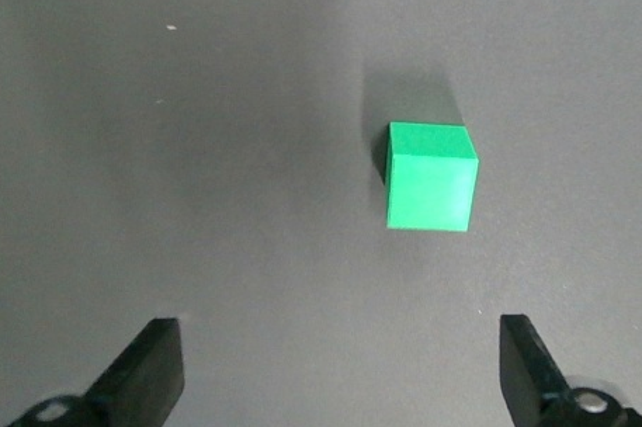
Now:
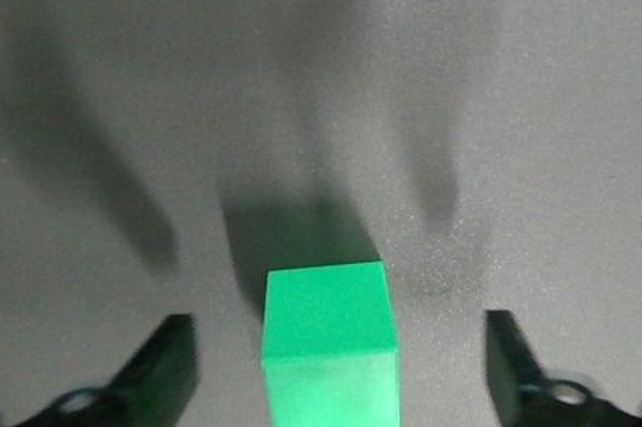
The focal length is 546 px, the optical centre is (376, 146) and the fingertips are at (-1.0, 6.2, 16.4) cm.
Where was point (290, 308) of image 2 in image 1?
[407, 136]
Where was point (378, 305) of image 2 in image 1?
[464, 141]
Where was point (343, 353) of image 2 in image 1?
[443, 157]
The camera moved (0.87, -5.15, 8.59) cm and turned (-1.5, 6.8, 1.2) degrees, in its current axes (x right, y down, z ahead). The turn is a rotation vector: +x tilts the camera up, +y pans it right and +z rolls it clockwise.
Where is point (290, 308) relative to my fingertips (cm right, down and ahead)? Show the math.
In image 1: (407, 136)
Lens distortion: small
With the camera's turn undone = (407, 136) rotated by (1.5, -6.8, -1.2) degrees = (342, 122)
Parallax in y = 122 − 308 = -186 px
Pixels from centre = 122 − 146 = -24 px
Depth = (focal length × move down − pixels from centre × move ahead) / parallax = (546 × (-5.15) − (-24) × 8.59) / (-186) = (-2811.9 − (-206.16)) / (-186) = -2605.74 / (-186) = 14.0 cm
Right of the camera = (x − centre x) × depth / focal length = (290 − 376) × 14.0 / 546 = -2.2 cm
Down from the camera = (y − centre y) × depth / focal length = (308 − 146) × 14.0 / 546 = 4.2 cm
Offset = (right, down, depth) − fingertips = (-2.2, 4.2, 14.0) − (-1.0, 6.2, 16.4) = (-1.2, -2.0, -2.4) cm
Between the fingers? no
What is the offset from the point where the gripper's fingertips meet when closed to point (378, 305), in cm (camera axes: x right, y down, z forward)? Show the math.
In image 1: (464, 141)
Lens distortion: small
With the camera's turn undone = (464, 141) rotated by (1.5, -6.8, -1.2) degrees = (398, 126)
Parallax in y = 126 − 305 = -179 px
Pixels from centre = 126 − 146 = -20 px
Depth = (focal length × move down − pixels from centre × move ahead) / parallax = (546 × (-5.15) − (-20) × 8.59) / (-179) = (-2811.9 − (-171.8)) / (-179) = -2640.1 / (-179) = 14.7 cm
Right of the camera = (x − centre x) × depth / focal length = (378 − 376) × 14.7 / 546 = 0.1 cm
Down from the camera = (y − centre y) × depth / focal length = (305 − 146) × 14.7 / 546 = 4.3 cm
Offset = (right, down, depth) − fingertips = (0.1, 4.3, 14.7) − (-1.0, 6.2, 16.4) = (1.1, -1.9, -1.7) cm
Between the fingers? no
